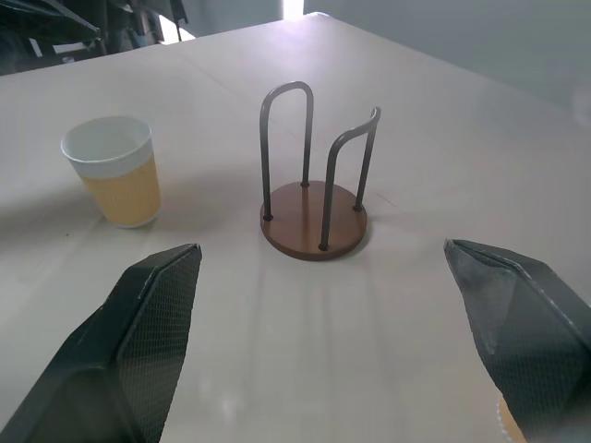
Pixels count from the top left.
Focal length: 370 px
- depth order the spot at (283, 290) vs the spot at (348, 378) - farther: the spot at (283, 290)
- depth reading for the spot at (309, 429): 22 centimeters
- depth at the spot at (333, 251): 32 centimeters
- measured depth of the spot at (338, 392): 24 centimeters
